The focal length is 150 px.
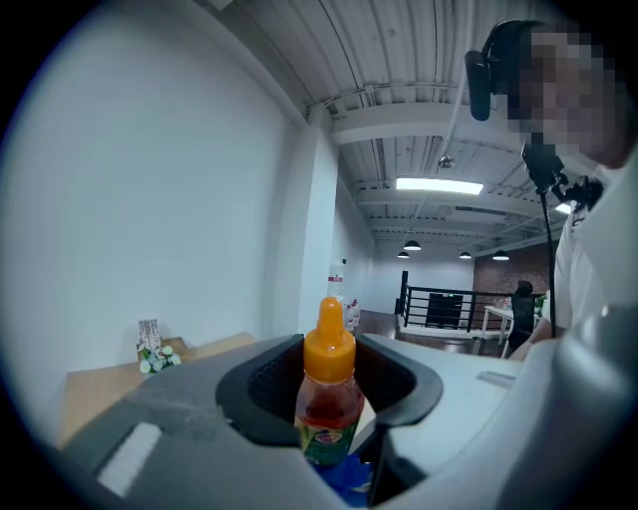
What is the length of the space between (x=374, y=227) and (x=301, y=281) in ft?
13.227

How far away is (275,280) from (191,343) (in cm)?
71.5

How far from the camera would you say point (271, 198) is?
3.493ft

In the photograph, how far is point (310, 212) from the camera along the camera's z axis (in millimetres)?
1147

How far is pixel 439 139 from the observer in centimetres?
133.3

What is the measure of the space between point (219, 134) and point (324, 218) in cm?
101.5

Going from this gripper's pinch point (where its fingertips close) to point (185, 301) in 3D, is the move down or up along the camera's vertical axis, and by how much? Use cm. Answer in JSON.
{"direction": "down", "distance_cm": 16.0}

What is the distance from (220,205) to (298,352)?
2.935 ft

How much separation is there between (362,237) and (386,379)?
4.073m

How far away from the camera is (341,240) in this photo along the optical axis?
2.623 metres

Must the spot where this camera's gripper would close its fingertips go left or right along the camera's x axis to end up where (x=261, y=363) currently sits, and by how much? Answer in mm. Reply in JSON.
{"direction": "left", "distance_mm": 39}

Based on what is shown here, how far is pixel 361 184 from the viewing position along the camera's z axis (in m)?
2.833

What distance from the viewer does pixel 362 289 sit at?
4.156 m

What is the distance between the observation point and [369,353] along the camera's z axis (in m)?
0.085

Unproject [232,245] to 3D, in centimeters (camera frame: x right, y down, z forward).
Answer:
(-52.2, -6.9, 81.1)

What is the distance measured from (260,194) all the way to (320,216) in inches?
21.09

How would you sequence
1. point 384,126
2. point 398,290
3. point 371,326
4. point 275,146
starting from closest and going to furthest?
point 275,146
point 384,126
point 371,326
point 398,290

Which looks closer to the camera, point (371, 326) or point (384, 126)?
point (384, 126)

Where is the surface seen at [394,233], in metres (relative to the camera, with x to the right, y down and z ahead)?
(2.365, -0.772, 4.591)

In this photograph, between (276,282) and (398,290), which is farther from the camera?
(398,290)

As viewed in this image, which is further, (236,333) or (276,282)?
(276,282)

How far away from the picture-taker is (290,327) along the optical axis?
1.091 metres

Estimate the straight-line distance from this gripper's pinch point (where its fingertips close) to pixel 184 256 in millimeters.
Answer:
795

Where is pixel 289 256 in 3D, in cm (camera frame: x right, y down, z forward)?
(-24.5, -0.6, 114.1)

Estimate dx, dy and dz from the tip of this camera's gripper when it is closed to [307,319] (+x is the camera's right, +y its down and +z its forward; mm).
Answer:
(-124, 462, 1083)

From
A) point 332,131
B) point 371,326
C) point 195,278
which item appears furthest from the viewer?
point 371,326

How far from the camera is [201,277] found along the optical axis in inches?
25.48
